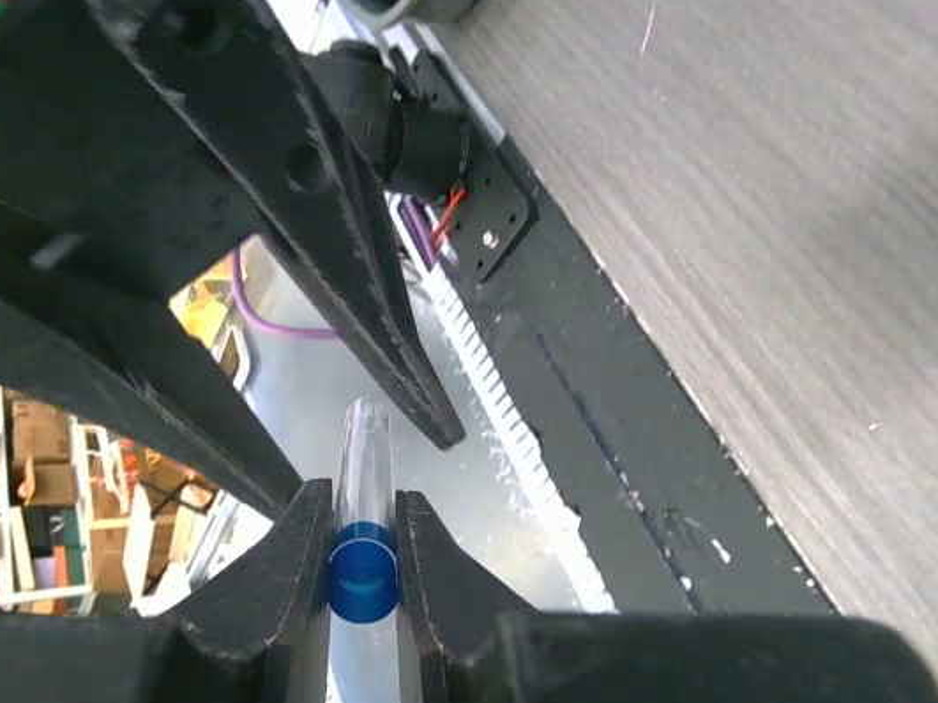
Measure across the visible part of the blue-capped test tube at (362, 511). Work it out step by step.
True span ≈ 1.0 cm
Edge pixels: (336, 511), (391, 511)
Span in pixels = 391 − 336 = 55 px
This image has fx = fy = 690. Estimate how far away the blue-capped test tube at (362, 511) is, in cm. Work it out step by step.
Distance from the camera = focal length × true span / span in pixels = 690 × 1.0 / 55 = 12.5 cm
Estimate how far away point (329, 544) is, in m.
0.12
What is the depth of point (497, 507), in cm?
47.8
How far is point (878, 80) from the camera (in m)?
0.28
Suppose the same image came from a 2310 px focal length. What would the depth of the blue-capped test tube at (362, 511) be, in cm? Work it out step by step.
Distance from the camera = focal length × true span / span in pixels = 2310 × 1.0 / 55 = 42.0 cm
